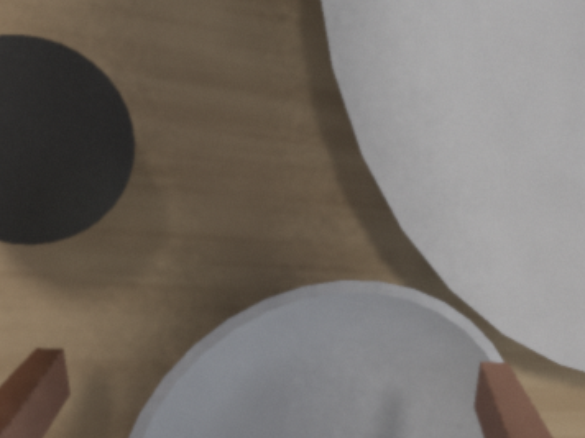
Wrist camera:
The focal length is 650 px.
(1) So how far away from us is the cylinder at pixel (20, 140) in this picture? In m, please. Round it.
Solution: I'd estimate 0.12 m.
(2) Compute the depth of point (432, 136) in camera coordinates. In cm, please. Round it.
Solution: Maybe 17 cm.
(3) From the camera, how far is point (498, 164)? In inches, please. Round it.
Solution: 7 in from the camera.
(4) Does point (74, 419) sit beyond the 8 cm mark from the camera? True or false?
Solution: True
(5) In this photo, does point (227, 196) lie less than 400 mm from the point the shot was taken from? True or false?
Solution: True
